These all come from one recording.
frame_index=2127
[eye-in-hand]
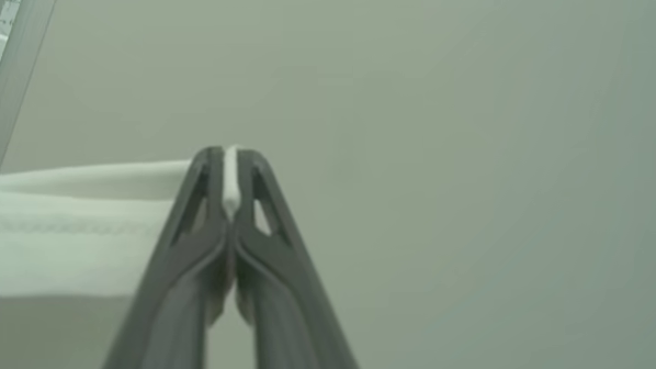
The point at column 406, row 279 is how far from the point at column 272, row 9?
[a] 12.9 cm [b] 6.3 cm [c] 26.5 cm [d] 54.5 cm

c

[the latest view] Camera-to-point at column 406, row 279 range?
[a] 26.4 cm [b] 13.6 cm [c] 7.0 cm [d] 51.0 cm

d

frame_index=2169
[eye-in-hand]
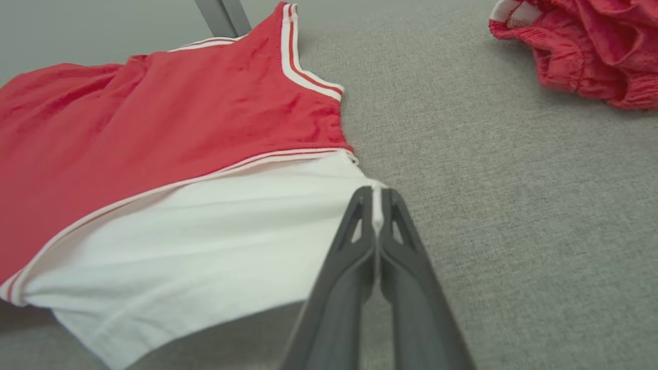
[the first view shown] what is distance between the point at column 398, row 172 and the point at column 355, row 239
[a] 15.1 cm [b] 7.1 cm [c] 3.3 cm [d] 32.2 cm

b

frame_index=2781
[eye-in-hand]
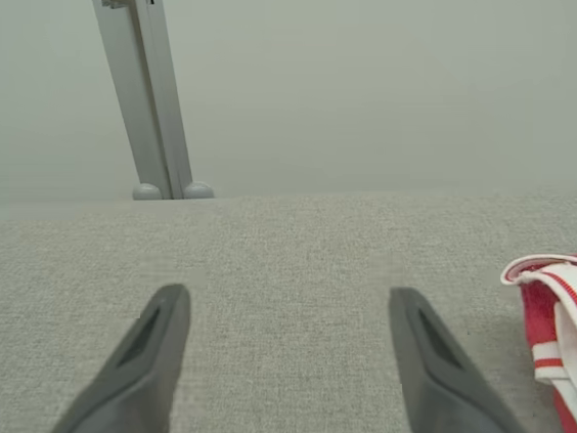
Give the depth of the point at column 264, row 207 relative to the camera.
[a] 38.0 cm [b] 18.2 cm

a

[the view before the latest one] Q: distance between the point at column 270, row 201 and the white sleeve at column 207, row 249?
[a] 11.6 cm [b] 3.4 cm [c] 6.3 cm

b

